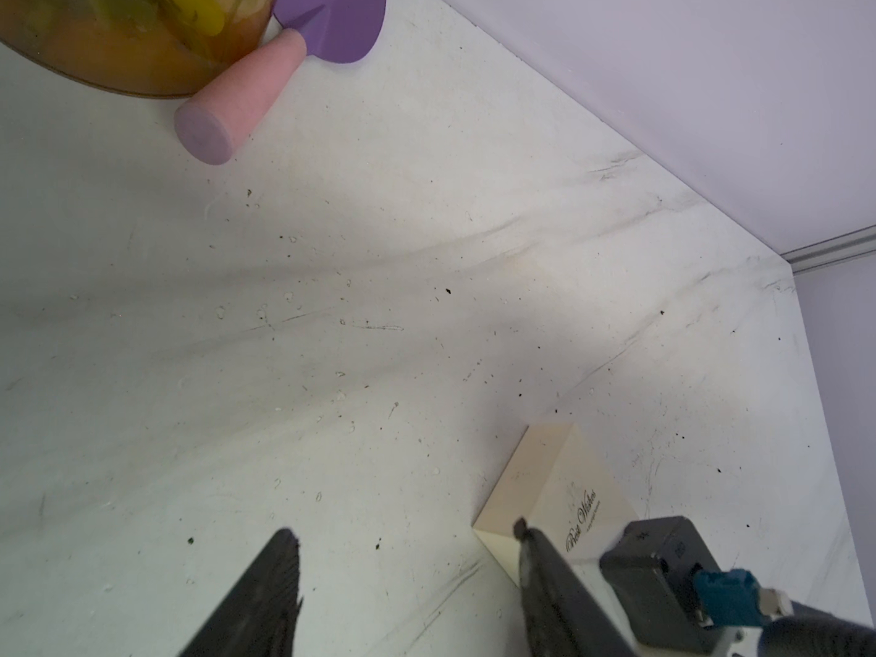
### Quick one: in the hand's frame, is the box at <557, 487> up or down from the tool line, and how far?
0.10 meters down.

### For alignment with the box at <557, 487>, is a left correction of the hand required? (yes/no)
No.

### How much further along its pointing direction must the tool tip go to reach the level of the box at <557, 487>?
Around 0.11 meters.

